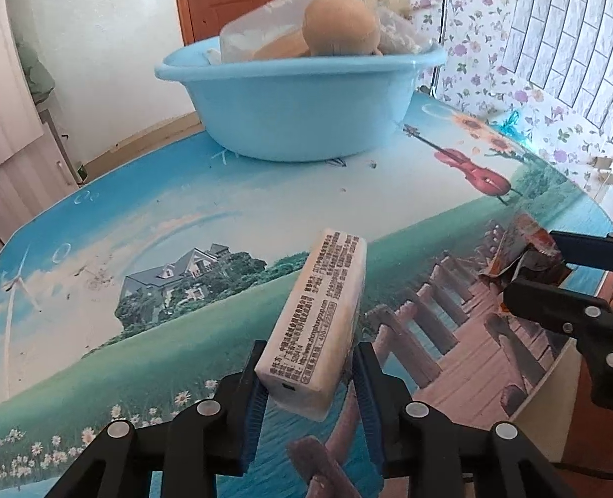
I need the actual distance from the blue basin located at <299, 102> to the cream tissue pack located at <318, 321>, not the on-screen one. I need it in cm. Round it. Measured in 3D, the distance from the blue basin located at <299, 102> to the cream tissue pack located at <318, 321> is 14 cm.
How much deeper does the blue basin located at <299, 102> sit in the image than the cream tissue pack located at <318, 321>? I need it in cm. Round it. The distance from the camera to the blue basin located at <299, 102> minus the distance to the cream tissue pack located at <318, 321> comes out to 8 cm.
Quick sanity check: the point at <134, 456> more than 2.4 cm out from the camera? yes
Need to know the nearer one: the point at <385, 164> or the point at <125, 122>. Out of the point at <385, 164> and the point at <125, 122>, closest to the camera is the point at <385, 164>.
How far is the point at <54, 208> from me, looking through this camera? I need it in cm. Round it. Measured from the camera, the point at <54, 208> is 25 cm away.
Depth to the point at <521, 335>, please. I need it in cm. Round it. The camera is separated from the point at <521, 335> by 13 cm.
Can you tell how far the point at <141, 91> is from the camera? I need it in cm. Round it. The distance from the camera to the point at <141, 91> is 121 cm.
